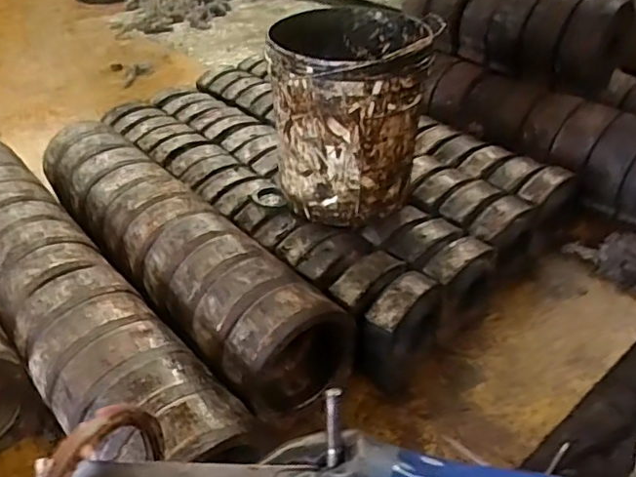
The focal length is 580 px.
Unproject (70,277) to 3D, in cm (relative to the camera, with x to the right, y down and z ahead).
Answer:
(-44.0, 7.0, 100.9)

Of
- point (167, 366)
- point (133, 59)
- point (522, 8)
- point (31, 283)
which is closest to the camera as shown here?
point (167, 366)

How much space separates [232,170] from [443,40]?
0.77m

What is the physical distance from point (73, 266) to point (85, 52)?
5.558 ft

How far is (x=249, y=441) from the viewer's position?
81.5 centimetres

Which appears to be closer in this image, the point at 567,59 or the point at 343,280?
the point at 343,280

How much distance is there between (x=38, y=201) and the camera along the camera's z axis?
119.5 cm

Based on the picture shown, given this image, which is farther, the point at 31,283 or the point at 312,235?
the point at 312,235

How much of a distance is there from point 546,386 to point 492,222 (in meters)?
0.34

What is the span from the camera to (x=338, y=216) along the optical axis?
1.16 metres

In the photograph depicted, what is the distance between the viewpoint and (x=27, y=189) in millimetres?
1212

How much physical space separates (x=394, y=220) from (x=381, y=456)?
0.86m

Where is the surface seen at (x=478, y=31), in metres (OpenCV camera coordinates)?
(0.429, -0.556, 1.598)

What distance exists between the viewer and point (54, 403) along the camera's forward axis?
87.1 centimetres

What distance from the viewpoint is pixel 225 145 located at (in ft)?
4.83

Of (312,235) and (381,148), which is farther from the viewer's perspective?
(312,235)

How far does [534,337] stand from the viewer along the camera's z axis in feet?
4.03

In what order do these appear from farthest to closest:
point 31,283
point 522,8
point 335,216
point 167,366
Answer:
point 522,8, point 335,216, point 31,283, point 167,366

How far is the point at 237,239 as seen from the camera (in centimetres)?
107.1

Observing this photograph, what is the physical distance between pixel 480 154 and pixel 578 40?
0.38 m

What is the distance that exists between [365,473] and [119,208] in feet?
3.12

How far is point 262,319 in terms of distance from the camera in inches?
36.54

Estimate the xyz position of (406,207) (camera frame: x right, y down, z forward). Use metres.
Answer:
(0.188, -0.067, 1.263)
